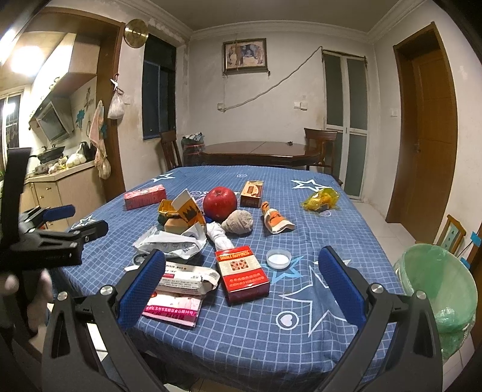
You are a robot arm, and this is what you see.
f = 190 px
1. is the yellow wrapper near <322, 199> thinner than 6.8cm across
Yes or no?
Yes
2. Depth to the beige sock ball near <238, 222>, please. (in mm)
360mm
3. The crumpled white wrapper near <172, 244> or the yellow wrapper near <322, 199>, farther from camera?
The yellow wrapper
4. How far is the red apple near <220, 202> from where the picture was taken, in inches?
15.8in
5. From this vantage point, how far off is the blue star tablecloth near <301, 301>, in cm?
21.0cm
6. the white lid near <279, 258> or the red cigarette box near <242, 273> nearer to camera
The red cigarette box
